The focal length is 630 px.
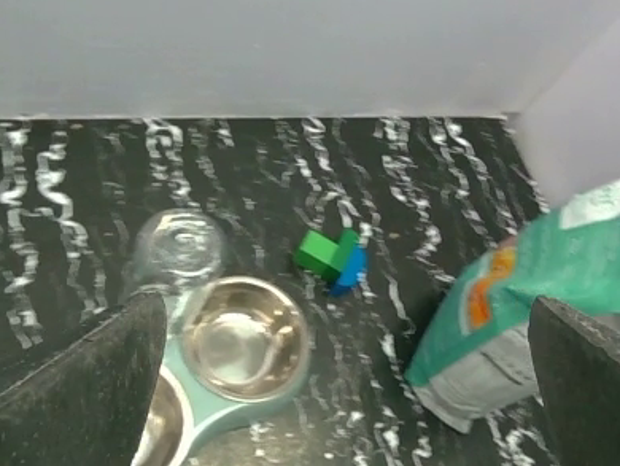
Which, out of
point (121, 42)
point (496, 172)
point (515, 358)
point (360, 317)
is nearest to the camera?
point (515, 358)

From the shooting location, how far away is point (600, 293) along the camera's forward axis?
525mm

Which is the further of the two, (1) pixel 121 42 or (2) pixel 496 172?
(2) pixel 496 172

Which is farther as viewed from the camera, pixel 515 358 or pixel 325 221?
pixel 325 221

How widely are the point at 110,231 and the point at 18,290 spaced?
0.11 m

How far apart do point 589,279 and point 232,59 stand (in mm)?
470

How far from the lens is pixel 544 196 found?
3.305 feet

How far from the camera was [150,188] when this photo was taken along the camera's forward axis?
0.74 metres

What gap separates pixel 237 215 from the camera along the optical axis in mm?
772

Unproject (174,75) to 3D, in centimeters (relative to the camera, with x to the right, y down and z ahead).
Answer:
(-15.9, -18.6, 74.6)

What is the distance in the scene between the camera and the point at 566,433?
0.12 meters

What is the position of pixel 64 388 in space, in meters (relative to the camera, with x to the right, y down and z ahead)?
(-0.038, 0.024, 0.100)

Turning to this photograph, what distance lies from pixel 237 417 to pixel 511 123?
73.5cm

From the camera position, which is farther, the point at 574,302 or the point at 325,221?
the point at 325,221

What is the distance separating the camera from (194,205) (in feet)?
2.48

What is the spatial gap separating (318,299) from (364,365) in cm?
9.5

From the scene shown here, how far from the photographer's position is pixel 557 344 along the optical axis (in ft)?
0.41

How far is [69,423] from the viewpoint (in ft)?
0.34

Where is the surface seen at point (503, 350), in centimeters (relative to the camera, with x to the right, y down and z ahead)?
(19.4, 11.8, 61.1)

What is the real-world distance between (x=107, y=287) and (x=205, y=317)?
0.11 meters

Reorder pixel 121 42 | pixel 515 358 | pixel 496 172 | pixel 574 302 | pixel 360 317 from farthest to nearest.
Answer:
pixel 496 172
pixel 360 317
pixel 121 42
pixel 515 358
pixel 574 302

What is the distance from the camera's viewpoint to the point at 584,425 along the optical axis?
111mm

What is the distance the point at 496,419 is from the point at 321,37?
0.52 m
